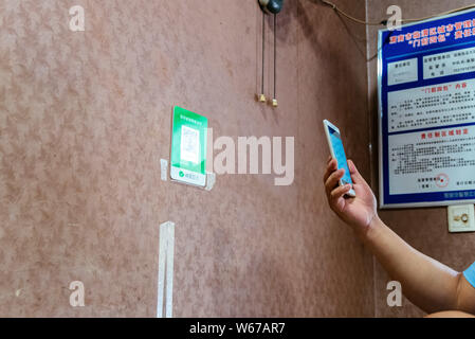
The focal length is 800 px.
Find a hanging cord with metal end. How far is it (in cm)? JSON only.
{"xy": [263, 56], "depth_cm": 193.9}
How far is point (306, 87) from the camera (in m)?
2.134
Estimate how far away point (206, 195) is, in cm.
168.3
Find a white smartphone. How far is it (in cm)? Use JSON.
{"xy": [339, 154], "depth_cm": 168.3}
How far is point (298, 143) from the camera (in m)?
2.043
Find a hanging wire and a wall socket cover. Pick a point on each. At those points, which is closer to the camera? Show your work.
Hanging wire: at (275, 55), depth ≈ 198.7 cm
Wall socket cover: at (461, 218), depth ≈ 224.6 cm
Comparison: 198.7 < 224.6
Closer to the camera: hanging wire
